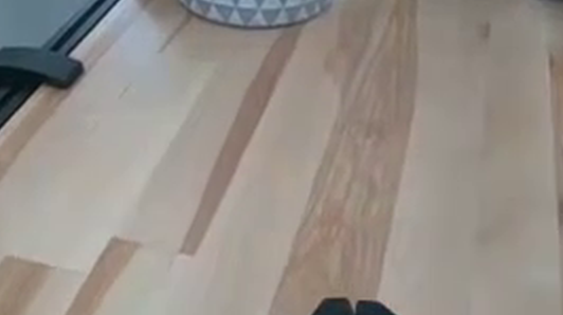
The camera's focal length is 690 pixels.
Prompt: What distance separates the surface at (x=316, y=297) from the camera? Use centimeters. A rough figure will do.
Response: approximately 32cm

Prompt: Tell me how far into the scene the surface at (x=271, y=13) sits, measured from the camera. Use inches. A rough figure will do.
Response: approximately 19in

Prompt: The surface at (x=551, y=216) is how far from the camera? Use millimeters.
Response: approximately 370mm

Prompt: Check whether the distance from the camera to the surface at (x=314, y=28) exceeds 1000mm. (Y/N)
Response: N

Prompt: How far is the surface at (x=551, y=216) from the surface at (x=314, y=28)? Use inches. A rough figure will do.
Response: approximately 9in

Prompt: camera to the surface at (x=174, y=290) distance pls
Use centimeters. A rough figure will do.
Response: approximately 31cm

